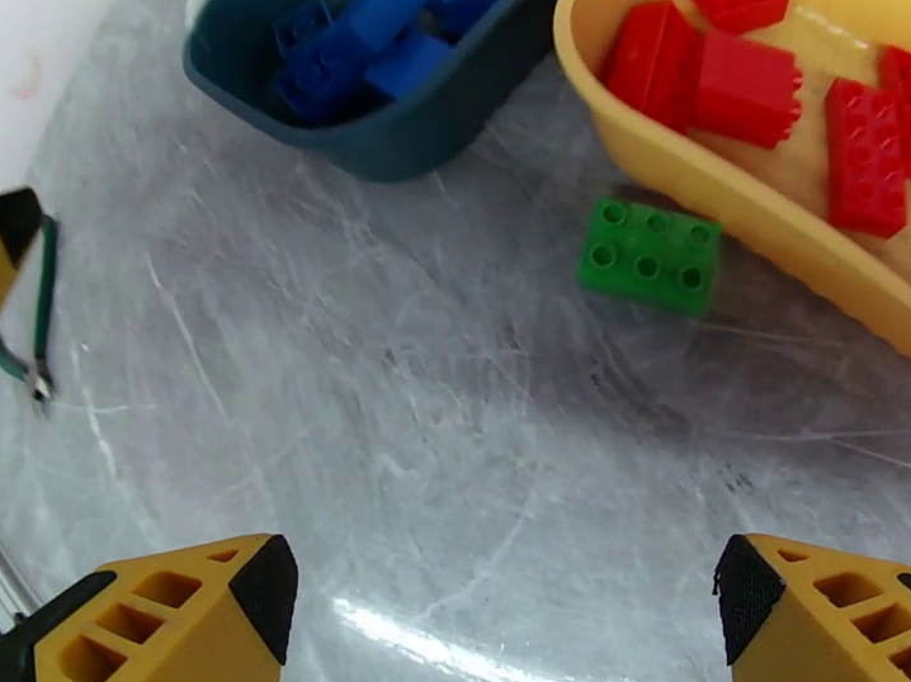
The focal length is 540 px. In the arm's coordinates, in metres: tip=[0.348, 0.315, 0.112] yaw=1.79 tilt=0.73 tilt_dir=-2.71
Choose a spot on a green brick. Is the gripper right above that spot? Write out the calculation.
Green brick: pixel (648, 256)
Where the gripper would land: (562, 504)
Offset right in the image ≈ 0.034 m
Offset up in the image ≈ 0.085 m
Image right, in the arm's axes = (cos(yaw), sin(yaw)) = (cos(1.79), sin(1.79)) = (-0.217, 0.976)
Image up, in the arm's axes = (-sin(yaw), cos(yaw)) = (-0.976, -0.217)
Move = offset right · image right + offset up · image up = 0.034 · (-0.217, 0.976) + 0.085 · (-0.976, -0.217) = (-0.090, 0.015) m
Goal = tip + move = (0.348, 0.315) + (-0.090, 0.015) = (0.258, 0.330) m
Distance to move = √((-0.090)² + 0.015²) = 0.091 m
Lined up (within 0.02 m)? 0.091 ≥ 0.02, so no
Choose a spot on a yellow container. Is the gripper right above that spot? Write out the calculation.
Yellow container: pixel (754, 199)
Where the gripper would land: (562, 504)
Offset right in the image ≈ 0.062 m
Offset up in the image ≈ 0.086 m
Image right, in the arm's axes = (cos(yaw), sin(yaw)) = (cos(1.79), sin(1.79)) = (-0.217, 0.976)
Image up, in the arm's axes = (-sin(yaw), cos(yaw)) = (-0.976, -0.217)
Move = offset right · image right + offset up · image up = 0.062 · (-0.217, 0.976) + 0.086 · (-0.976, -0.217) = (-0.097, 0.042) m
Goal = tip + move = (0.348, 0.315) + (-0.097, 0.042) = (0.251, 0.357) m
Distance to move = √((-0.097)² + 0.042²) = 0.106 m
Lined up (within 0.02 m)? 0.106 ≥ 0.02, so no
